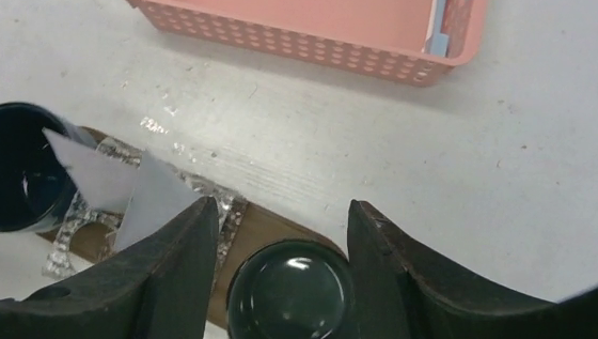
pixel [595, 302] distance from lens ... 4 centimeters.
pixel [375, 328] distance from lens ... 10 centimeters.
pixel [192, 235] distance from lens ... 11 centimeters.
